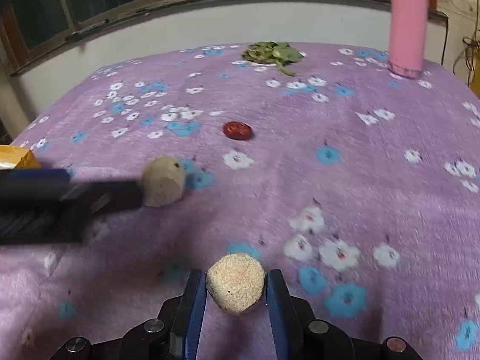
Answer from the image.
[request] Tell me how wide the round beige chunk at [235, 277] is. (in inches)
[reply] Approximately 1.1 in.
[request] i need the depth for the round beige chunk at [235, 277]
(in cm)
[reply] Approximately 11.5 cm.
